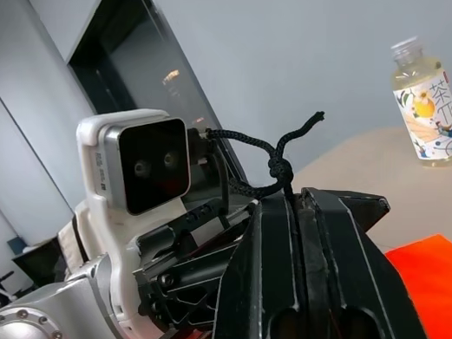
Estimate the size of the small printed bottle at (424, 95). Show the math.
Actual size ≈ 17.1 cm
Edges: (404, 40), (450, 164)
Size in pixels = √((450 − 404)² + (164 − 40)²) = 132 px
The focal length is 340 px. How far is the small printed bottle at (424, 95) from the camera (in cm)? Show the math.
Distance = focal length × actual size ÷ size in pixels = 340 × 17.1 ÷ 132 = 44.0 cm
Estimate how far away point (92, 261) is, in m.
0.215
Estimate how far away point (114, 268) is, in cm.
16.0
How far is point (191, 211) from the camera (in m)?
0.164
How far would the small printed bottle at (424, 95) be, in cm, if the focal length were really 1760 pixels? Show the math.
Distance = focal length × actual size ÷ size in pixels = 1760 × 17.1 ÷ 132 = 228.0 cm
